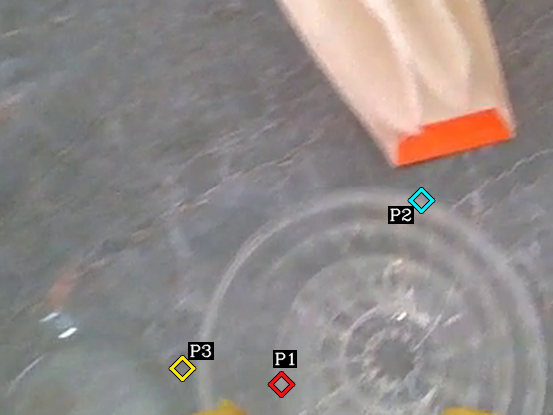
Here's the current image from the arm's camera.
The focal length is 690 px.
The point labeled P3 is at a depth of 12 inches.
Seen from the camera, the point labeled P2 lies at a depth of 12 inches.
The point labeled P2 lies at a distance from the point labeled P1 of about 4 inches.
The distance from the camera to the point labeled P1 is 12 inches.
